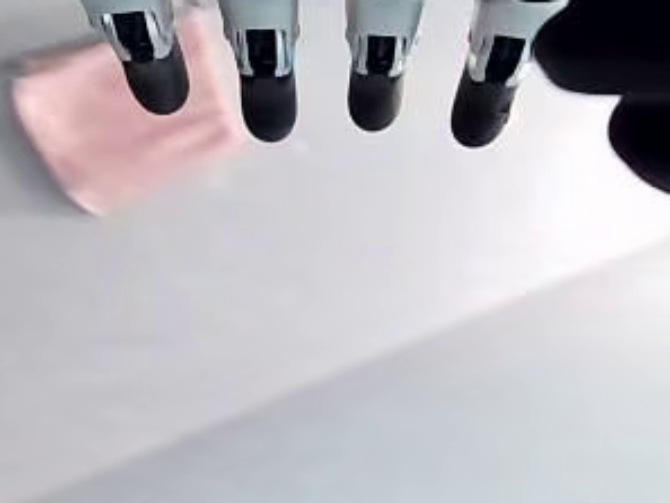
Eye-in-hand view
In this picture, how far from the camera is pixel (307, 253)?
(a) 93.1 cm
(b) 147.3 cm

b

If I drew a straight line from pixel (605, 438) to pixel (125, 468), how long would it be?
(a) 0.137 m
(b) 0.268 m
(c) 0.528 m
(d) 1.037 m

d

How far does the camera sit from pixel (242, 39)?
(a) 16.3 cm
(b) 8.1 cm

a

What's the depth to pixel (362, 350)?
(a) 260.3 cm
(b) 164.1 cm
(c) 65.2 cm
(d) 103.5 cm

b

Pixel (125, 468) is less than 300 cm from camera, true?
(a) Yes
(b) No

a

